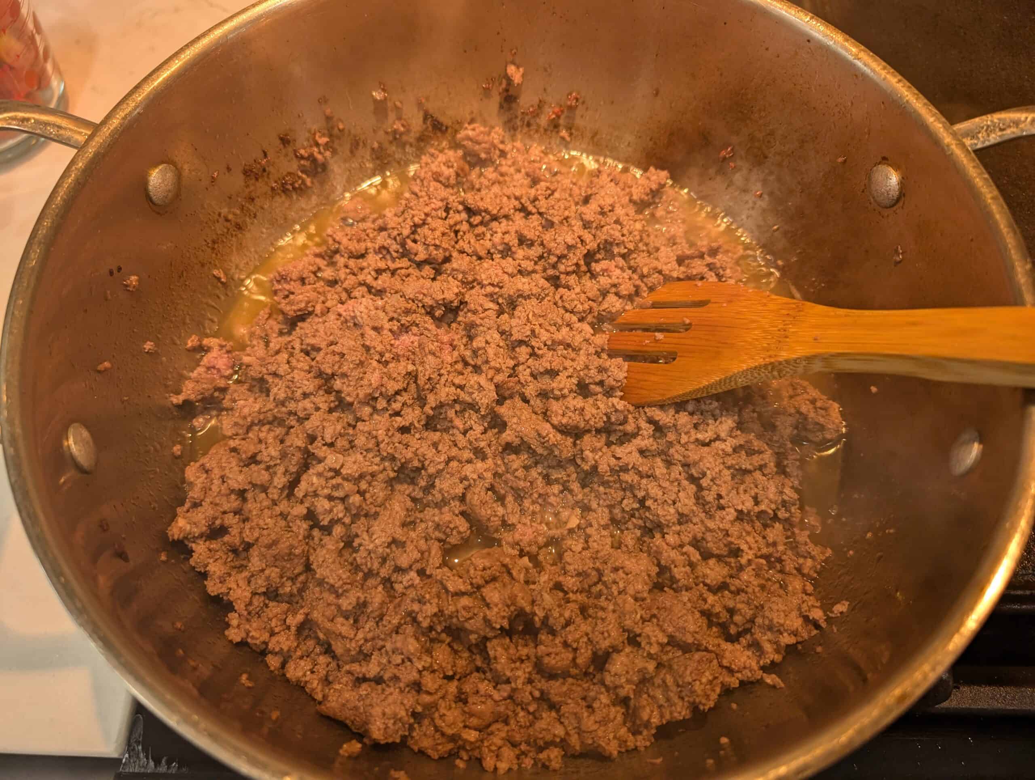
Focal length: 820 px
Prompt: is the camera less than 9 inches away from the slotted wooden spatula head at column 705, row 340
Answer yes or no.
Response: no

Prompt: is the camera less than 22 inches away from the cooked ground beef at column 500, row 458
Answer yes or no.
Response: yes

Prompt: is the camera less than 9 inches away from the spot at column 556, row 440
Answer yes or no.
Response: no

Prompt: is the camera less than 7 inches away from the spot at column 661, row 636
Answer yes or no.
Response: no

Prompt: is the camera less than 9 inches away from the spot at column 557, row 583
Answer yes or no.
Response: no

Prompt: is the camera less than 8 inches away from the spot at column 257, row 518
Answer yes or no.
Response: no

